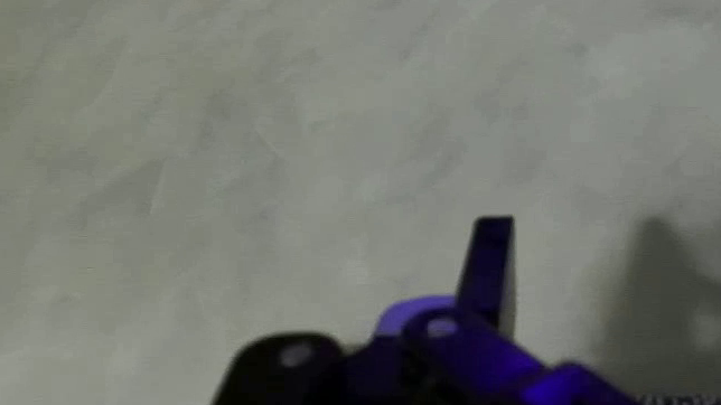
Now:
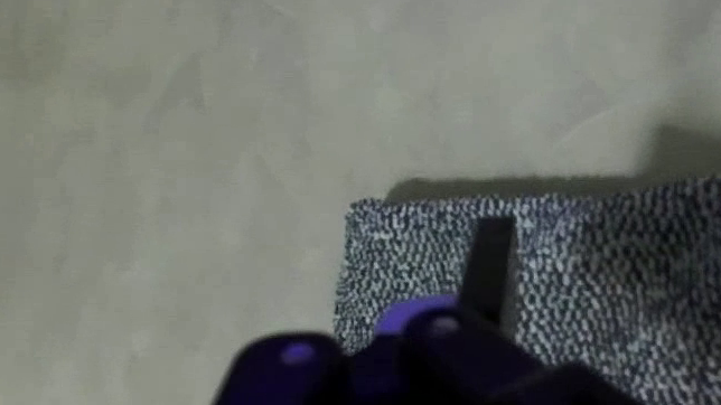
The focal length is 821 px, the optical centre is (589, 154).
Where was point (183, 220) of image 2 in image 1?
[76, 326]
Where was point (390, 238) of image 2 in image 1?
out of view
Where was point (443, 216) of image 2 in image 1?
out of view
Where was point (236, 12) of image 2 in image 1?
[221, 132]
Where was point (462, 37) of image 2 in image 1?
[455, 232]
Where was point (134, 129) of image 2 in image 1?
[61, 212]
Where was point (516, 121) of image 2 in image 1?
hidden
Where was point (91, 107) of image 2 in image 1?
[20, 174]
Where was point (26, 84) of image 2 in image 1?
out of view
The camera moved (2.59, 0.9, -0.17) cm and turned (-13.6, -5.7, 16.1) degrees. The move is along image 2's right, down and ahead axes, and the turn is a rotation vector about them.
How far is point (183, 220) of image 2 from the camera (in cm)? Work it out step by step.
In image 1: (76, 326)
Lens distortion: small
With the camera's turn undone = (76, 326) rotated by (13.6, 5.7, -16.1) degrees = (234, 240)
Disparity in x = 234 - 183 = 51 px
Pixels from centre = 234 - 589 = -355 px
Depth = (focal length · move right - pixels from centre · move ahead) / disparity = (821 · 2.59 - (-355) · (-0.17)) / 51 = (2126.39 - 60.35) / 51 = 2066.04 / 51 = 40.5 cm
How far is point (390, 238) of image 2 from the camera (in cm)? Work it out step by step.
In image 1: out of view, so can't triangulate
Depth by eye ≈ 27.0 cm
